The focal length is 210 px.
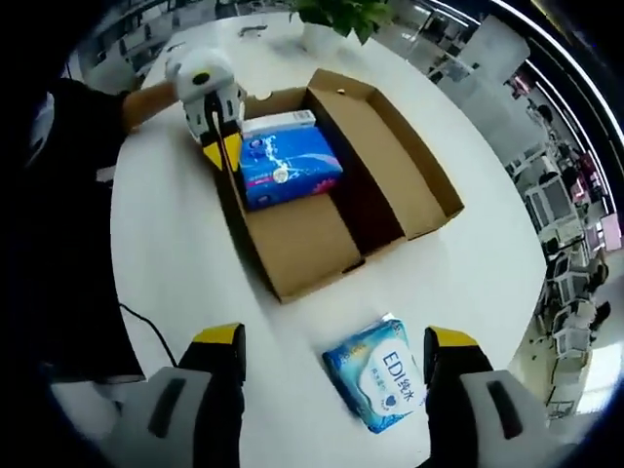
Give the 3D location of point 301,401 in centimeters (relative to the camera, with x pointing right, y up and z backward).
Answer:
(-2.8, -23.0, -22.2)

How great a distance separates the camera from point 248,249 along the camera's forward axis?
0.28 meters

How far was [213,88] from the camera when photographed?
0.19 meters

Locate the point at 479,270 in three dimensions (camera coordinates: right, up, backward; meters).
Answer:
(0.355, -0.073, -0.359)

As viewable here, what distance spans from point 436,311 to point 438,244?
0.420 feet

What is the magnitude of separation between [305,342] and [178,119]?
506 mm

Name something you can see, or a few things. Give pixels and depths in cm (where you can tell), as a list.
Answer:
- blue tissue pack (291, 164): 26.2 cm
- white table (166, 263): 24.1 cm
- wet-wipe pack (382, 374): 19.8 cm
- potted plant (336, 19)

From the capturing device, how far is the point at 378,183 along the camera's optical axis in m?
0.25

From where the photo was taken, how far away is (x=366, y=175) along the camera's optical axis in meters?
0.26

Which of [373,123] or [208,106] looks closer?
[208,106]

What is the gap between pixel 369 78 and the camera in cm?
51.5

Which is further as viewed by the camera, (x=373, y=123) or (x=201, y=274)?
(x=373, y=123)

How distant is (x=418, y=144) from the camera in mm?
316

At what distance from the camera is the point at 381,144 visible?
307 mm

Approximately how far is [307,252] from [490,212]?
21.16 inches

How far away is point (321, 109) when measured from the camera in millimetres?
280

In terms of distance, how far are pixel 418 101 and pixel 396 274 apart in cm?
61.6
